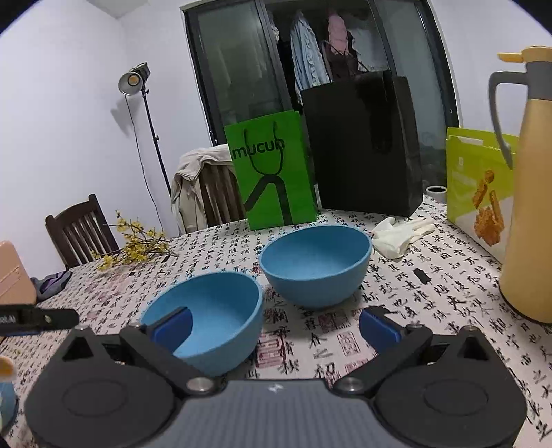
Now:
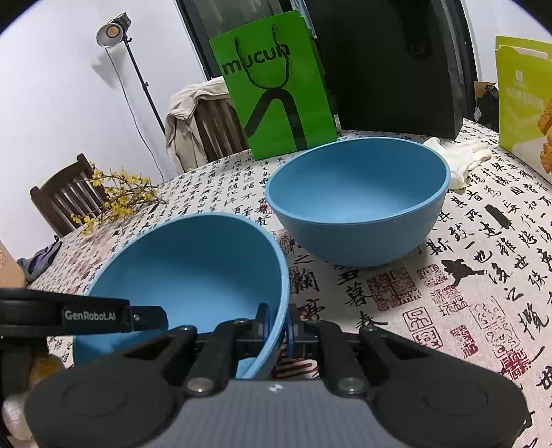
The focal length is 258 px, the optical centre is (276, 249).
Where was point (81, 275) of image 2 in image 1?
[101, 302]
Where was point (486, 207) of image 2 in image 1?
[414, 270]
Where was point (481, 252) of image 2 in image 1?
[399, 300]
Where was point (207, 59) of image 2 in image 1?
[213, 123]
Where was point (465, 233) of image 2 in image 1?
[391, 288]
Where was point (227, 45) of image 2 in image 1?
[237, 134]
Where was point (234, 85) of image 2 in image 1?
[239, 168]
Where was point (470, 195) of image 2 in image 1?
[404, 262]
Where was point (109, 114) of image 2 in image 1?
[120, 160]
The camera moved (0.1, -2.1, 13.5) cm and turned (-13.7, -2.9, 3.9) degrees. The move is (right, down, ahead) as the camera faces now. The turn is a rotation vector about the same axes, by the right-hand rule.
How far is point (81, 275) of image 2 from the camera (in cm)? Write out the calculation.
Match in image 1: (101, 302)
Lens distortion: too large to triangulate
Depth ≈ 38.9 cm
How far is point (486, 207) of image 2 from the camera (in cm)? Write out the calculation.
Match in image 1: (414, 270)
Lens distortion: too large to triangulate
Depth ≈ 20.8 cm
